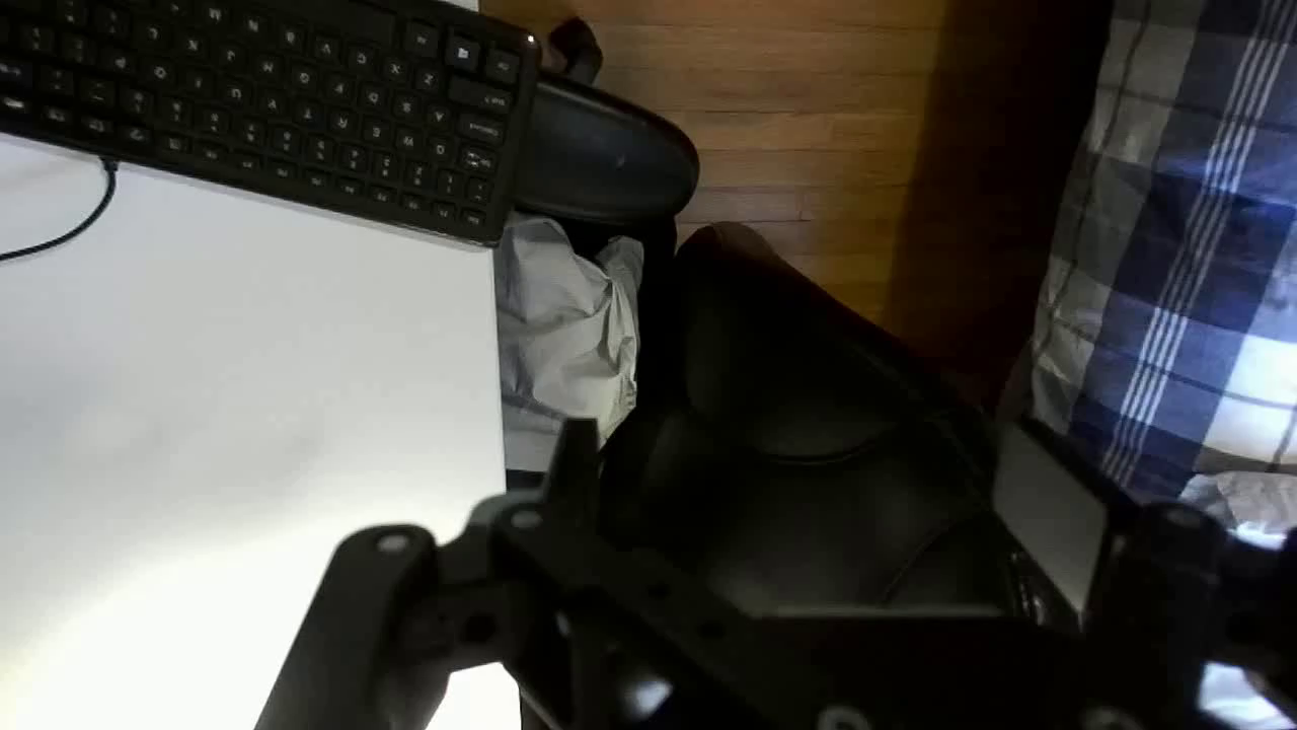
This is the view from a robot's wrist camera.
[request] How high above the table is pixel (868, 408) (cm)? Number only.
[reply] 7.4
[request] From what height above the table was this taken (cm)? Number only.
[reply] 50.4
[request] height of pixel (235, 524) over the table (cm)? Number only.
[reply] 0.0
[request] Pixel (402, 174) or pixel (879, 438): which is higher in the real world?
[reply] pixel (879, 438)
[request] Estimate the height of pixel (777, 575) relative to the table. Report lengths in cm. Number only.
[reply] 7.3
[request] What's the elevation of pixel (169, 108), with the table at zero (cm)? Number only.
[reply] 1.7
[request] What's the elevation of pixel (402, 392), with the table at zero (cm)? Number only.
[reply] 0.0
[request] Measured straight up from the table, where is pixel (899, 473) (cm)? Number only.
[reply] 11.9
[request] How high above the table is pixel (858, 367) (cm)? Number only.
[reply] 4.8
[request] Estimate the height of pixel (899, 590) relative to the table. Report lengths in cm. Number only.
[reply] 16.6
